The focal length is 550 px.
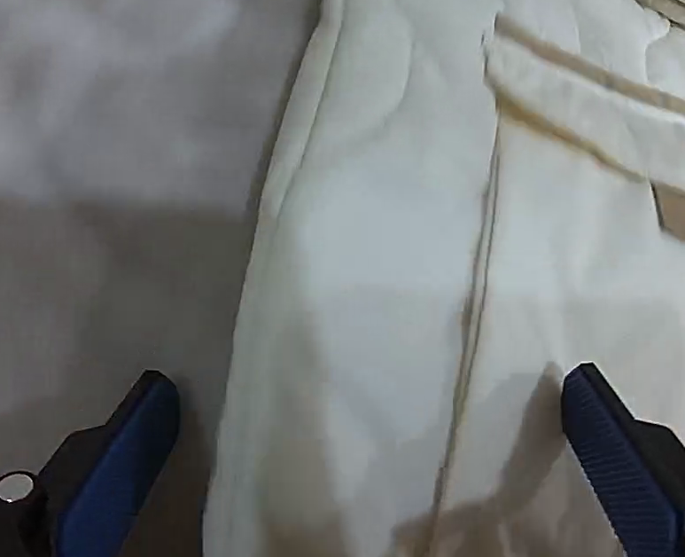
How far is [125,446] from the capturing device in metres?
0.090

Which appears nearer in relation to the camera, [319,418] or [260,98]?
[319,418]

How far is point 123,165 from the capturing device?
5.40 inches

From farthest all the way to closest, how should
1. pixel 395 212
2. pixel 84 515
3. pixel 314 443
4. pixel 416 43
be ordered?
pixel 416 43
pixel 395 212
pixel 314 443
pixel 84 515

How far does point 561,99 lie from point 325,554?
0.141 meters

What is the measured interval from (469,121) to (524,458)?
0.089 metres

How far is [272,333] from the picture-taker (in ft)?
0.368

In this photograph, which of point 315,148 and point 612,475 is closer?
point 612,475

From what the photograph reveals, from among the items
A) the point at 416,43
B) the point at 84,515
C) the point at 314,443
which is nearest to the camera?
the point at 84,515

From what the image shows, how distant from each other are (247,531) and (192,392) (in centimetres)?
3.8

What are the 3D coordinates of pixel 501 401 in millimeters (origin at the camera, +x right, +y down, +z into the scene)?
(36, 29, 120)

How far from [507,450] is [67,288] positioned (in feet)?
0.362

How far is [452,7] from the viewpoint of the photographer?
0.156m

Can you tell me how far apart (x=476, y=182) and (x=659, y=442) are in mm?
80

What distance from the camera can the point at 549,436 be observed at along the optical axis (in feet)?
0.396

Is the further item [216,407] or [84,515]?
[216,407]

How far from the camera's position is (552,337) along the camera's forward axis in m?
0.129

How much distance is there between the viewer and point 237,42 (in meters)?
0.163

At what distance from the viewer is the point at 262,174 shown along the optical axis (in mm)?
151

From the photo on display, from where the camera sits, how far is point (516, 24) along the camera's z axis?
0.159m

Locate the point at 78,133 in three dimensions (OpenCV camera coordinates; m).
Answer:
(-0.074, -0.038, 0.135)

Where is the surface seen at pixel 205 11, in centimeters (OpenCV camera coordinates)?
(-4.7, -8.8, 16.2)

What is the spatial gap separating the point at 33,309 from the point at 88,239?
2.3 centimetres
